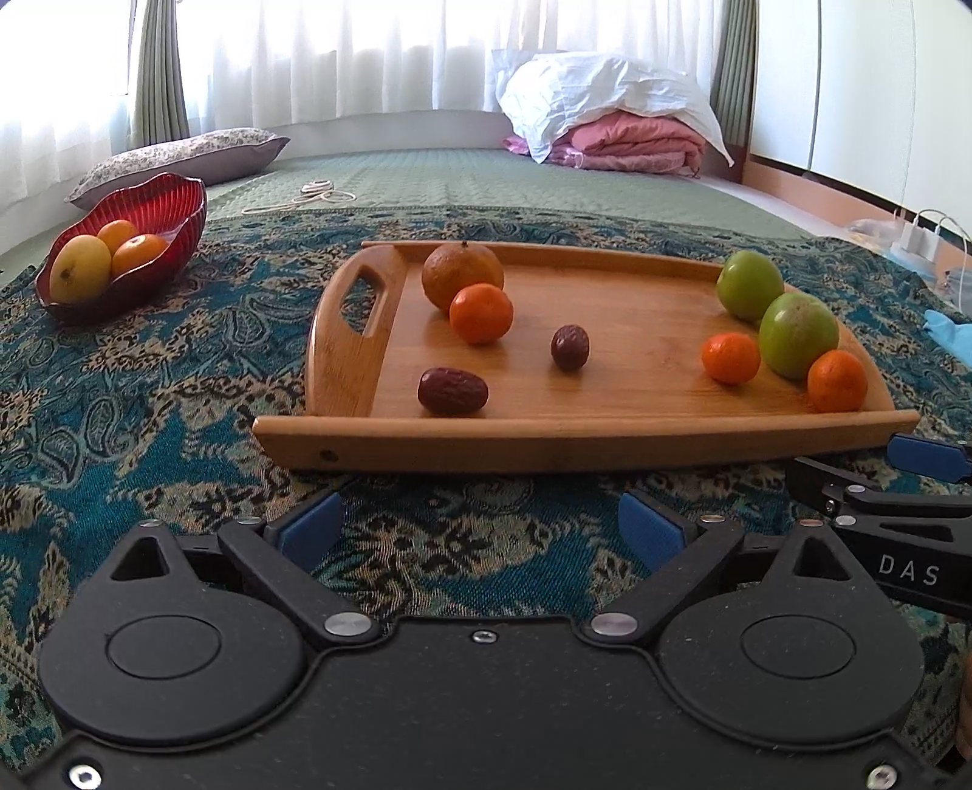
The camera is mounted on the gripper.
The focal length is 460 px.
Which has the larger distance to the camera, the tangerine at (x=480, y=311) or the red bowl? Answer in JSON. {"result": "red bowl"}
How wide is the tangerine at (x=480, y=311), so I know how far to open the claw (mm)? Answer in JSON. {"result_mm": 36}
